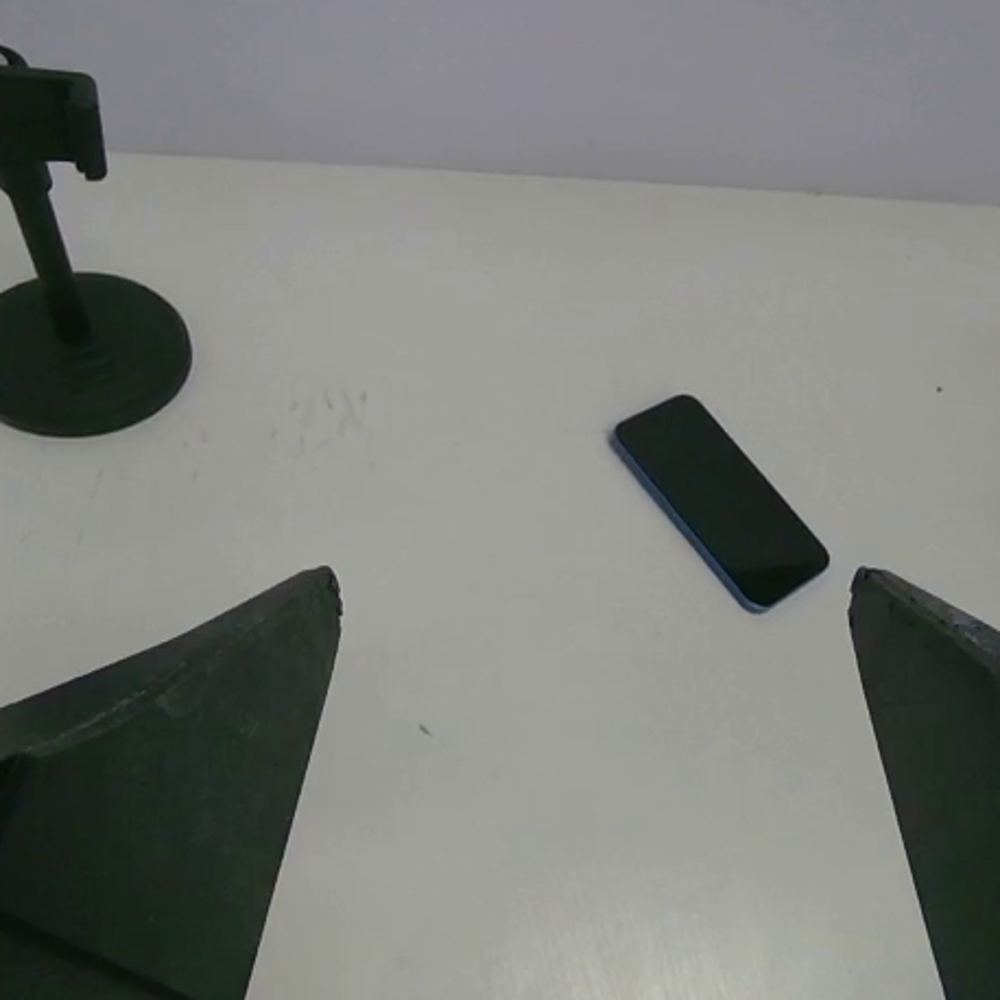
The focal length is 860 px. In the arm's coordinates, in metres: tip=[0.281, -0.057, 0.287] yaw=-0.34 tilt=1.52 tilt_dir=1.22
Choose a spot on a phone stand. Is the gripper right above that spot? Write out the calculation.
Phone stand: at (77, 354)
Going straight down, the gripper lands at: (437, 897)
Offset right in the image ≈ -0.224 m
Offset up in the image ≈ 0.253 m
Image right, in the arm's axes = (cos(yaw), sin(yaw)) = (cos(-0.34), sin(-0.34)) = (0.943, -0.333)
Image up, in the arm's axes = (-sin(yaw), cos(yaw)) = (0.333, 0.943)
Move = offset right · image right + offset up · image up = -0.224 · (0.943, -0.333) + 0.253 · (0.333, 0.943) = (-0.127, 0.313) m
New position = tip + move = (0.281, -0.057) + (-0.127, 0.313) = (0.154, 0.256) m
Length of the move = √((-0.127)² + 0.313²) = 0.338 m
Lined up (within 0.02 m)? 0.338 ≥ 0.02, so no
